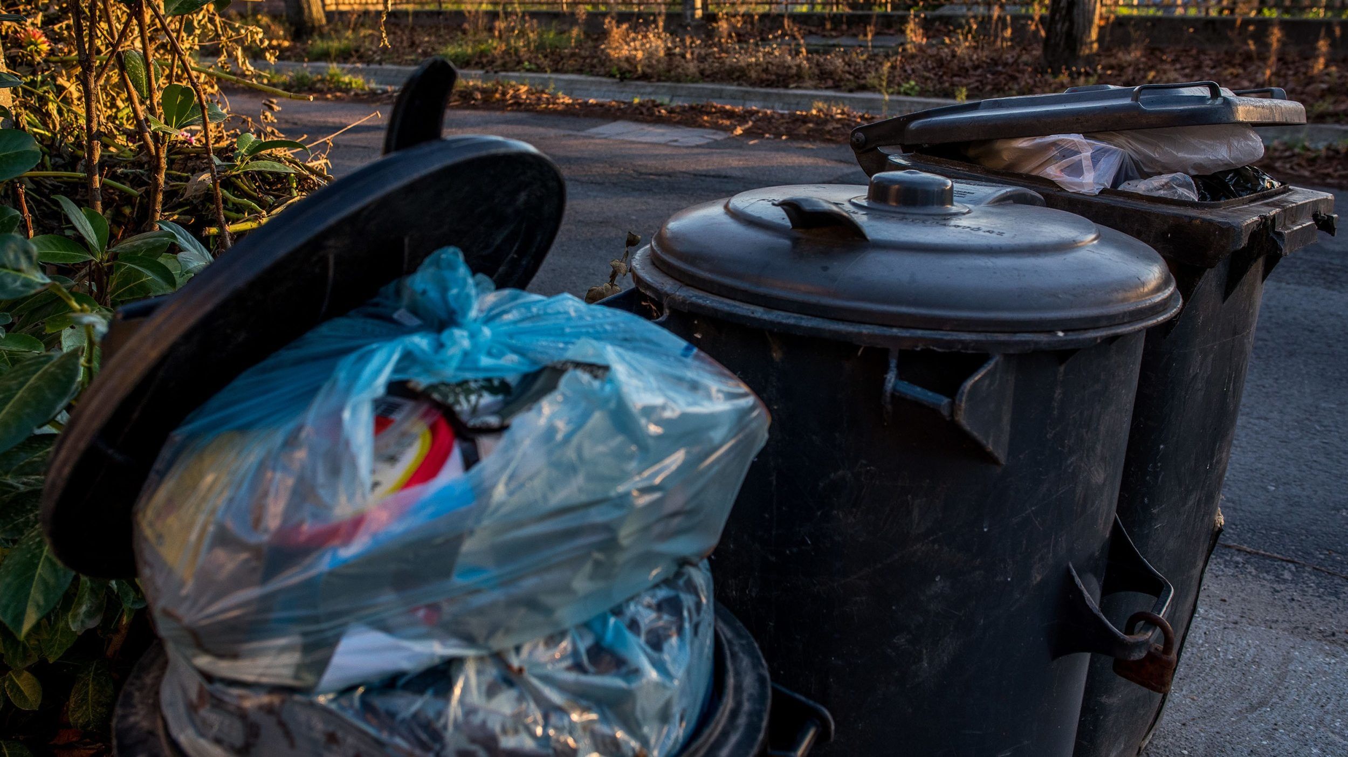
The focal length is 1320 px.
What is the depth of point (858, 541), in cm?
117.7
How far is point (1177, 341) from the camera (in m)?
1.39
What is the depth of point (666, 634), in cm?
94.4
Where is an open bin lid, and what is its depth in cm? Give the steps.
Pixel: (289, 303)
Edge pixels: (42, 501), (519, 142)
Apparent size = sqrt((519 - 42)^2 + (501 - 142)^2) = 597 px
Real size ≈ 41.9 cm
Depth = focal length * real size / apparent size = 1320 * 41.9 / 597 = 92.6 cm
